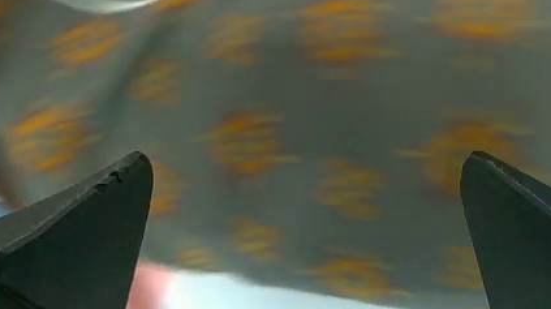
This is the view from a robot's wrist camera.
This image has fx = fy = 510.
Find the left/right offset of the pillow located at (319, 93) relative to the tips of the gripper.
right by 5 mm

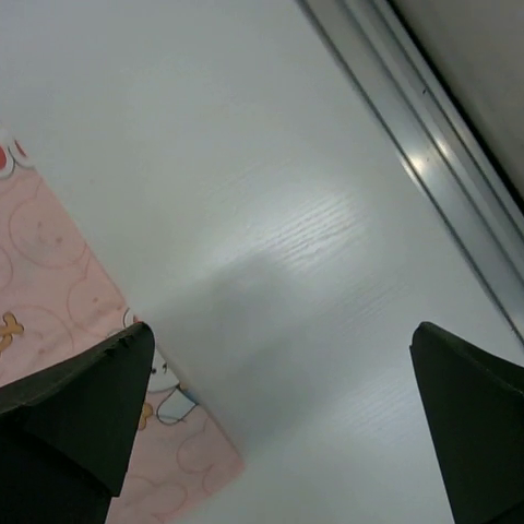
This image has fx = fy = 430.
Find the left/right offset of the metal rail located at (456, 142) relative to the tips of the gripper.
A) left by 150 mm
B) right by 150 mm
B

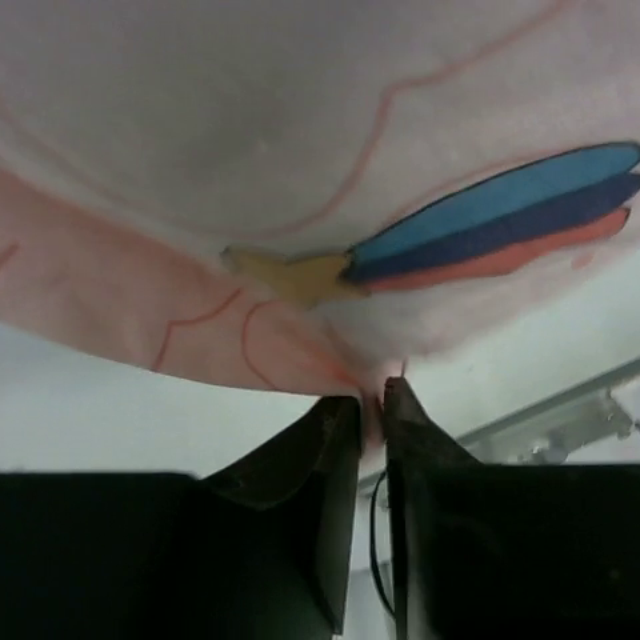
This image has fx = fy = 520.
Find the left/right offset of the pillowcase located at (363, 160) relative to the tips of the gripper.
left by 2 mm

